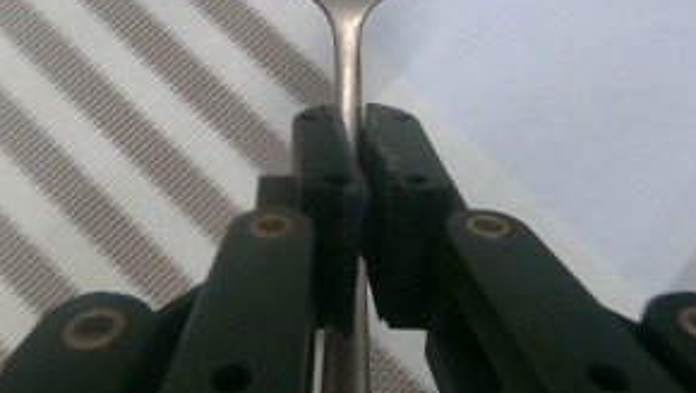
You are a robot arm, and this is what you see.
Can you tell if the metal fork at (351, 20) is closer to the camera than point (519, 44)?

Yes.

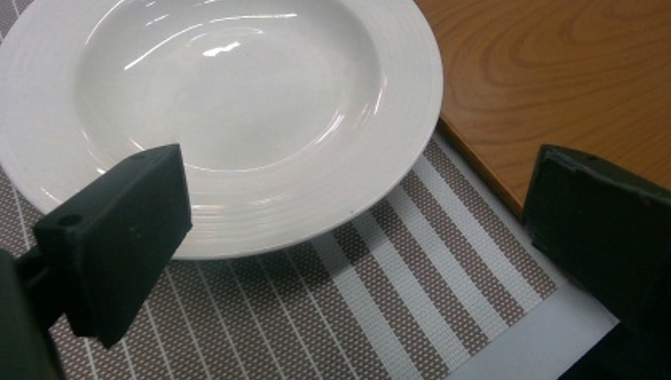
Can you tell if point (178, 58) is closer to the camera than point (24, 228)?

No.

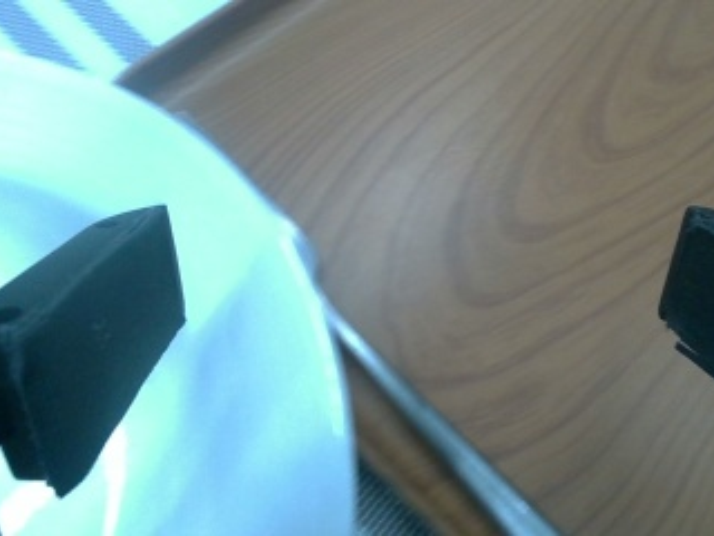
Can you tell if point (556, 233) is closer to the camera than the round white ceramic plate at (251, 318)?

No.

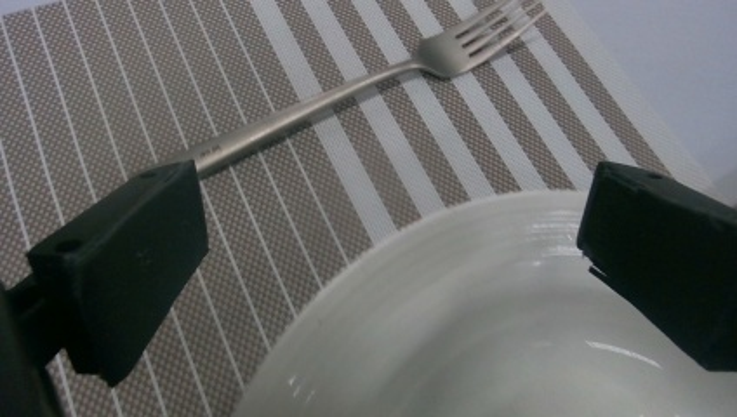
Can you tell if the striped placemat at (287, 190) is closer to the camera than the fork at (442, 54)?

Yes.

